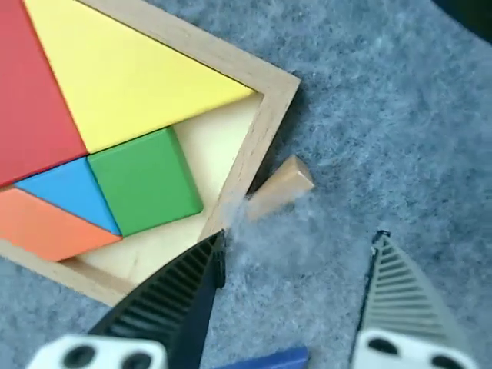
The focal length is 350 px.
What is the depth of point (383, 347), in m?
0.074
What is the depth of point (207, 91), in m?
0.124
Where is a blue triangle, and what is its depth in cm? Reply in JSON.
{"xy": [68, 192], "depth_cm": 13.9}
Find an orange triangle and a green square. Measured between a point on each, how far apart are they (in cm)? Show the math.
Orange triangle: pixel (46, 227), depth ~ 14.5 cm
Green square: pixel (144, 181), depth ~ 13.4 cm
Gap in the image plane ~ 4.8 cm
Depth gap = 14.5 - 13.4 = 1.1 cm
Total distance = sqrt(gap in the image plane**2 + depth gap**2) = sqrt(4.8**2 + 1.1**2) = 4.9 cm
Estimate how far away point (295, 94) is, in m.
0.130
